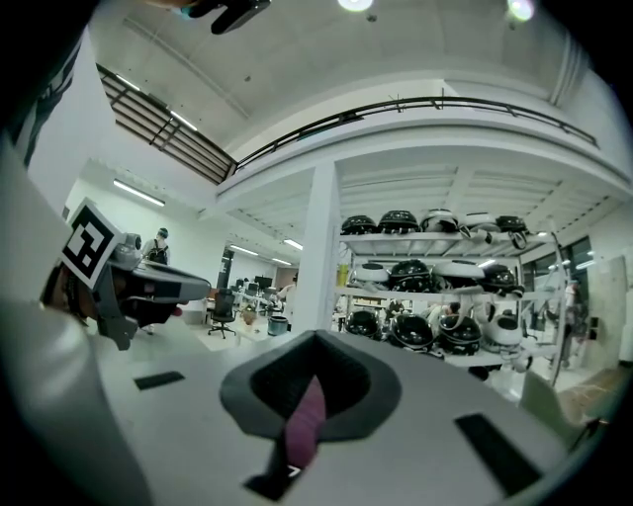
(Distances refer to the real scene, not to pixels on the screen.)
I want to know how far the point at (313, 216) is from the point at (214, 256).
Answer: approximately 3.78 m
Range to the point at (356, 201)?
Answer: approximately 2.34 m
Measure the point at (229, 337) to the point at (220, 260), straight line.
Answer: approximately 2.15 m
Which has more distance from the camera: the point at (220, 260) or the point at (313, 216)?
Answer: the point at (220, 260)
